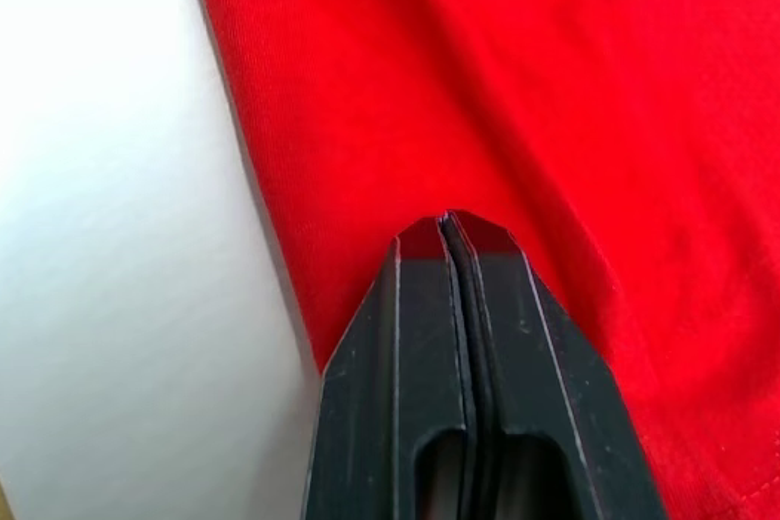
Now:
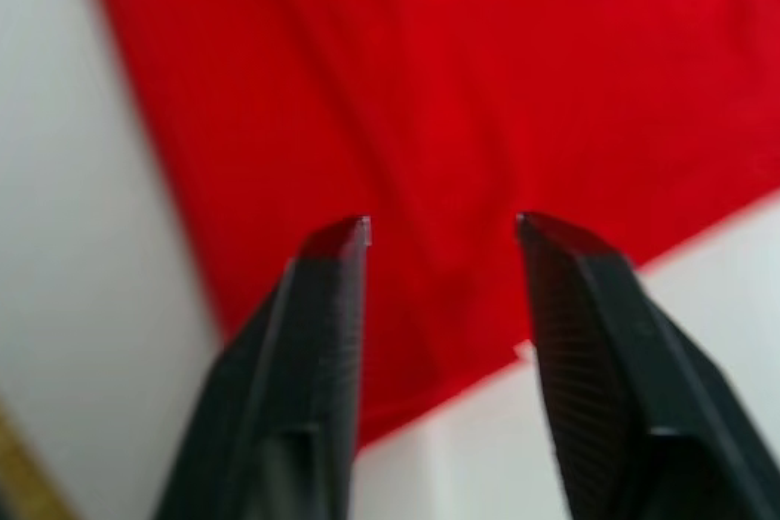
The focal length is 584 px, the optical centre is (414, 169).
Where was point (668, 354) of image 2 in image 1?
on the gripper
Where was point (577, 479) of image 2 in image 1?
on the gripper
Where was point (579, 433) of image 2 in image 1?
on the gripper
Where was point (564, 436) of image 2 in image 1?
on the gripper
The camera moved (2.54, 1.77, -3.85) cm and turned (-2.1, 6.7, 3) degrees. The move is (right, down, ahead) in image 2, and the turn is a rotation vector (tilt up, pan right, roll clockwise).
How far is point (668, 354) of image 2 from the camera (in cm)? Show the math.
In image 1: it moves with the camera, so can't triangulate
Depth by eye ≈ 6.2 cm
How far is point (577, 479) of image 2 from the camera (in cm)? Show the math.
In image 1: it moves with the camera, so can't triangulate
Depth by eye ≈ 7.0 cm
